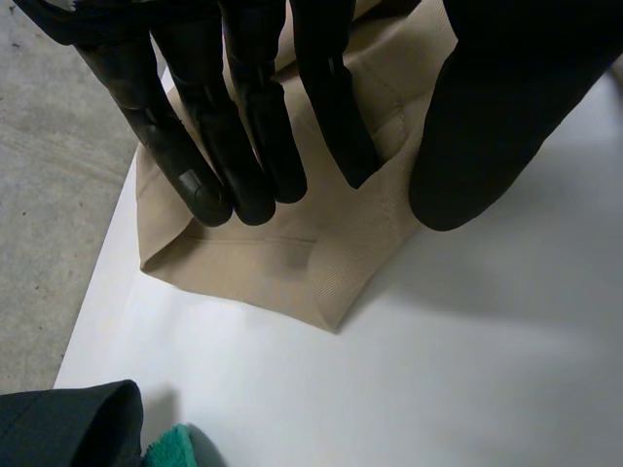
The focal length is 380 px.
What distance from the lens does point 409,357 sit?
0.125 m

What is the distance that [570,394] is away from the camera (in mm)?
93

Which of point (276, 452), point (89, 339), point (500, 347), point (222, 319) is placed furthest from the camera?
point (89, 339)

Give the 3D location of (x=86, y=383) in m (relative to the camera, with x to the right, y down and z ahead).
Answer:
(-0.208, 0.135, 0.348)

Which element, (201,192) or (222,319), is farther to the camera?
(222,319)

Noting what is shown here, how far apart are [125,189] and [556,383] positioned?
0.513 metres

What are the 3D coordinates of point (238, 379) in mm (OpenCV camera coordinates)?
(-36, 70, 185)

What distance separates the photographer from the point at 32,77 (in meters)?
0.443

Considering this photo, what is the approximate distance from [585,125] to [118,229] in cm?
46.4

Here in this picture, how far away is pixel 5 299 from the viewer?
0.422 m

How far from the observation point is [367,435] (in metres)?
0.126

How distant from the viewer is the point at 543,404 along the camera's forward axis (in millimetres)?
96

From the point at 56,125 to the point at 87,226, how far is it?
0.412 ft

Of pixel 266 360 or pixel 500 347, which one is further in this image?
pixel 266 360

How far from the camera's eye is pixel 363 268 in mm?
141

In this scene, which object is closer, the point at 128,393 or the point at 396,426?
the point at 396,426

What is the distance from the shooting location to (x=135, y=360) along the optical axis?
0.917ft

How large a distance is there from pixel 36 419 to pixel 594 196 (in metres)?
0.235

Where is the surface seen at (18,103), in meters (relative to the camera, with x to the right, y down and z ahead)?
(-0.336, -0.153, 0.434)

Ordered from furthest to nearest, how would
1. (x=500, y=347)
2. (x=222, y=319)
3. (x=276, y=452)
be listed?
(x=222, y=319) → (x=276, y=452) → (x=500, y=347)

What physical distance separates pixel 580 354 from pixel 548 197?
0.149 ft

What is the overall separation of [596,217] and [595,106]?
3.6 centimetres

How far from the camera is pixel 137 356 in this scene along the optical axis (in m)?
0.279
